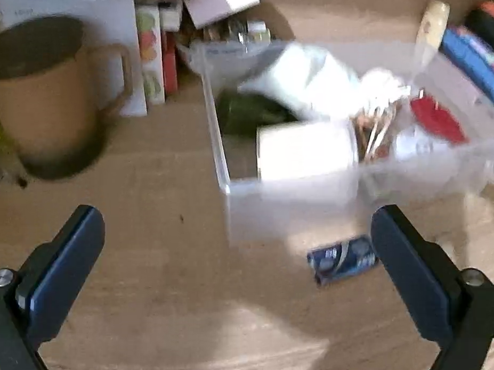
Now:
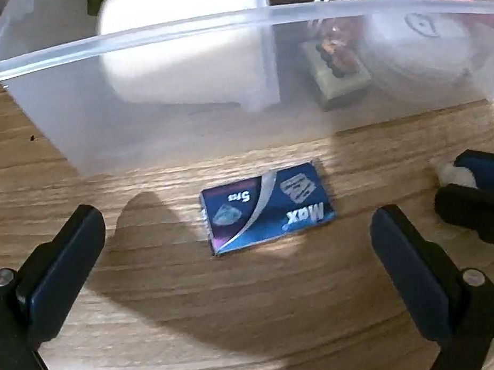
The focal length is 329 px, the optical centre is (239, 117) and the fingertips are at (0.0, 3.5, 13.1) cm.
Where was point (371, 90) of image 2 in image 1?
[396, 194]
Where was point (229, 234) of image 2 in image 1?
[327, 274]
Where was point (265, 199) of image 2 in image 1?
[344, 255]
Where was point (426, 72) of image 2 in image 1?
[427, 183]
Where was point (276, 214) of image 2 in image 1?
[350, 262]
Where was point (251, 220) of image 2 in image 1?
[338, 266]
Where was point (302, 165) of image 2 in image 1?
[361, 236]
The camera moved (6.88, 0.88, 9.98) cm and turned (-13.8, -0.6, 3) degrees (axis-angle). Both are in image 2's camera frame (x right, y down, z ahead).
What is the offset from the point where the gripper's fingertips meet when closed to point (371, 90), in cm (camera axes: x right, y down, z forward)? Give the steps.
In image 1: (396, 194)
Lens distortion: too large to triangulate
Estimated depth ≈ 12.5 cm
Right of the camera ≈ 5.3 cm
Down from the camera ≈ -1.1 cm
From the fingertips = (right, down, depth) − fingertips = (5.3, -1.1, 12.5) − (0.0, 3.5, 13.1) = (5.3, -4.6, -0.6) cm
Would the fingertips close on that exact spot? no
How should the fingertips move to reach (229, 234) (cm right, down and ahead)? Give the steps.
In image 1: (327, 274)
Lens distortion: too large to triangulate
Estimated depth ≈ 11.4 cm
Right of the camera ≈ -0.3 cm
Down from the camera ≈ 4.3 cm
From the fingertips = (right, down, depth) − fingertips = (-0.3, 4.3, 11.4) − (0.0, 3.5, 13.1) = (-0.3, 0.8, -1.7) cm
Would the fingertips close on that exact spot? yes
